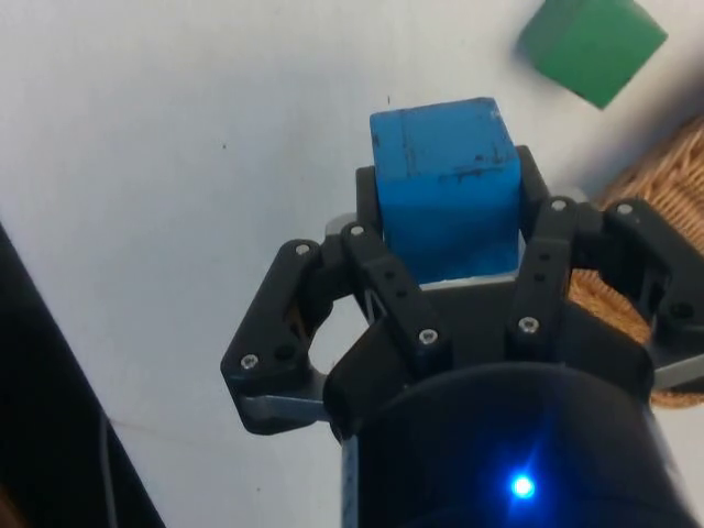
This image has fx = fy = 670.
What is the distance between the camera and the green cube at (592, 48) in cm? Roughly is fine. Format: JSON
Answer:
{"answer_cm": 35}
